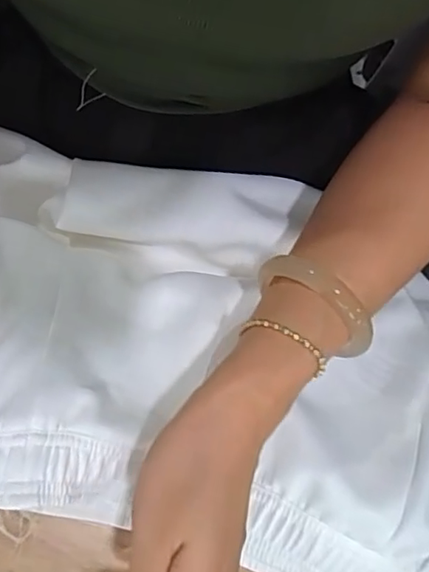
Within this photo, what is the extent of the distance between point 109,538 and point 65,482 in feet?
0.248

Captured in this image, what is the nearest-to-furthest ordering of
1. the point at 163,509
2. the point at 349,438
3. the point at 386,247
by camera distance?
the point at 163,509 < the point at 386,247 < the point at 349,438

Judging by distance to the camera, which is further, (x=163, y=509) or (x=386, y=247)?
(x=386, y=247)

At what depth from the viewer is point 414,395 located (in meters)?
0.382

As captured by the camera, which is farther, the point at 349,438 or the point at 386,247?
the point at 349,438

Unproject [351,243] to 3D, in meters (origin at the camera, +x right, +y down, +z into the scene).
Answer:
(0.069, -0.023, 0.304)

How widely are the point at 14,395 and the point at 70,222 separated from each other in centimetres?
12.2

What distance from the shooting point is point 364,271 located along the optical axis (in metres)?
0.300

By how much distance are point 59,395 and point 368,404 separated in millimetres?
195

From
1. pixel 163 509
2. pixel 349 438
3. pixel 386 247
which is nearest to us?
pixel 163 509

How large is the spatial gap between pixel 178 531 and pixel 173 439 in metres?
0.039

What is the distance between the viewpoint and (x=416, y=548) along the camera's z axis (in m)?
0.351

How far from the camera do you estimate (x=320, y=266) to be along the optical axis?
303 mm

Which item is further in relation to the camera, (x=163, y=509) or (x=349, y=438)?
(x=349, y=438)

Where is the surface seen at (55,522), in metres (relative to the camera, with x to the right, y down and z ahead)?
(-0.105, 0.151, 0.352)

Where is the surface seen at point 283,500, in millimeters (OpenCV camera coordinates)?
(38, 129, 352)

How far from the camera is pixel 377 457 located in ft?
1.162

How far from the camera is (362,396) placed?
37.8cm

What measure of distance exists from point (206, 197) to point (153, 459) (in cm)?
18.4

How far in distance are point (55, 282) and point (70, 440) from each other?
4.16 inches

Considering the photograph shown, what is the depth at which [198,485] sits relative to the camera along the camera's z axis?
0.249 meters

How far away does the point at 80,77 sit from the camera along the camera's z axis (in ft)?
1.149

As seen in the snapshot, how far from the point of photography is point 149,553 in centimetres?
24.6
